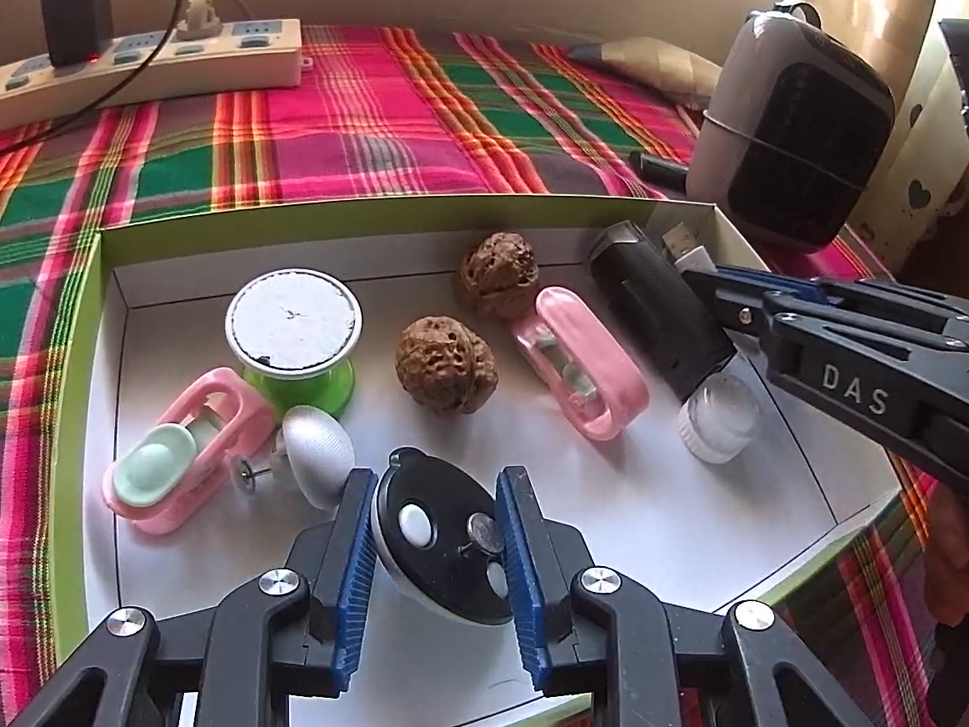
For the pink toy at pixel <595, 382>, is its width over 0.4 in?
yep
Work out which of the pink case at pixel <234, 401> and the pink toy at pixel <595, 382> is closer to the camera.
The pink case is the nearer one.
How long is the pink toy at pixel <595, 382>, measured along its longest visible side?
It measures roughly 1.7 in.
